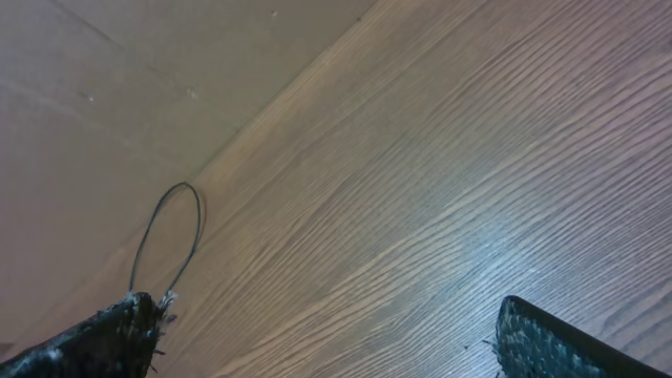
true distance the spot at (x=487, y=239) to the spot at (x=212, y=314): 412 millimeters.
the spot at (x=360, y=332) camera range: 390 millimeters.
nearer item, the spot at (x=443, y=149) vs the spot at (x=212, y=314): The spot at (x=443, y=149).
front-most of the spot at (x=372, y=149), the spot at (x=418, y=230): The spot at (x=418, y=230).
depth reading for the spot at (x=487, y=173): 378 millimeters.
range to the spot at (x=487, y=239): 353 millimeters.
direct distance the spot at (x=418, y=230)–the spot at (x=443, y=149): 105 millimeters.
